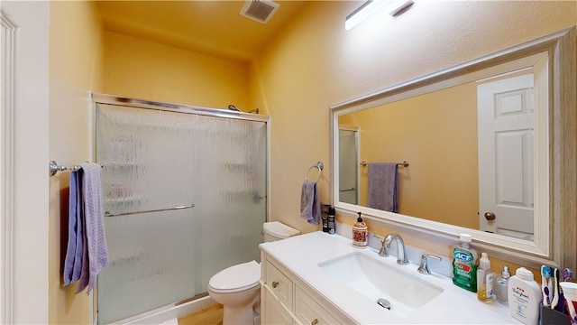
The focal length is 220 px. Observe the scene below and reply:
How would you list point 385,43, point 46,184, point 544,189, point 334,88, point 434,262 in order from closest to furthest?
point 46,184 < point 544,189 < point 434,262 < point 385,43 < point 334,88

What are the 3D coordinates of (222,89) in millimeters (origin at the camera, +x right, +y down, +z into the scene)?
(-788, -863, 2643)

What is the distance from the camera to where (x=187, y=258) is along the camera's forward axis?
195 centimetres

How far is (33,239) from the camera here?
19.2 inches

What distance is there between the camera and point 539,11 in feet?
2.33

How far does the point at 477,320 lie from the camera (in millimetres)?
672

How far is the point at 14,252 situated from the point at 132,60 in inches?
91.7

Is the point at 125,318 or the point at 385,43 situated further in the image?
the point at 125,318

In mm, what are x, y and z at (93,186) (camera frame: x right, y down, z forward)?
(-982, 120, 1118)

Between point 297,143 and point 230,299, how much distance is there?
1.23 metres

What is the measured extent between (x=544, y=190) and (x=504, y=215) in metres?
0.15

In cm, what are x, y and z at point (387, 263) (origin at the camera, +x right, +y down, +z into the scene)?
(46, 47, 104)

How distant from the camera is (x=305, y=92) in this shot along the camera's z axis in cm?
175

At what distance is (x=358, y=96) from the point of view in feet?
4.31

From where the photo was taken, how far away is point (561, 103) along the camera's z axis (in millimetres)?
664

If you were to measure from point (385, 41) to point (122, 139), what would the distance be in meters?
1.91

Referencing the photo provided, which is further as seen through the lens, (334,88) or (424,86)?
(334,88)

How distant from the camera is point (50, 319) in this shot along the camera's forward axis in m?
0.84

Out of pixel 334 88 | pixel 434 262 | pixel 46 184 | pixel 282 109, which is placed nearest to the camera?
pixel 46 184

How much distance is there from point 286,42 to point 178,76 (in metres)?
1.24

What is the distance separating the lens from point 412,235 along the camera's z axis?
1.04 metres

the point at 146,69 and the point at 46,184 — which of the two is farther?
the point at 146,69

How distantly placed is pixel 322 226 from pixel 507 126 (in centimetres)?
109
